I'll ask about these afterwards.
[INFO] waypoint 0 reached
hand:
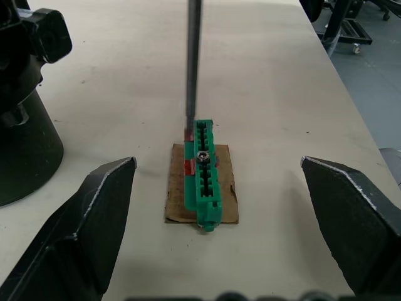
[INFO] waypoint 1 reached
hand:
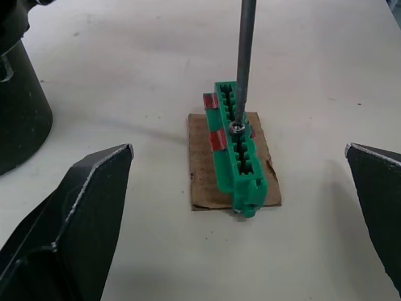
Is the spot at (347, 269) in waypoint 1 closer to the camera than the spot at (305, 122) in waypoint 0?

yes

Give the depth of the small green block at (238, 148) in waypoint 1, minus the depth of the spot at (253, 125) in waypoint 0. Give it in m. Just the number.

-0.033

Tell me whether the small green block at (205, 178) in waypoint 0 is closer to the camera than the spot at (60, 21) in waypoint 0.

no

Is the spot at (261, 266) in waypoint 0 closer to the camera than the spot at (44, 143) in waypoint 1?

yes

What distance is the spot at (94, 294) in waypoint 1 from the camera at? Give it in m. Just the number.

0.068

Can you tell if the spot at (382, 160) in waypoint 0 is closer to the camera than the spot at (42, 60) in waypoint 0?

no

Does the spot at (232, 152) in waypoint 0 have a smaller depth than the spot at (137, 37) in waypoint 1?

yes

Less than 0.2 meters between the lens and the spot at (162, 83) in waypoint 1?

yes

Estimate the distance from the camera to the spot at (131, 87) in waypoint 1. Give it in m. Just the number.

0.128

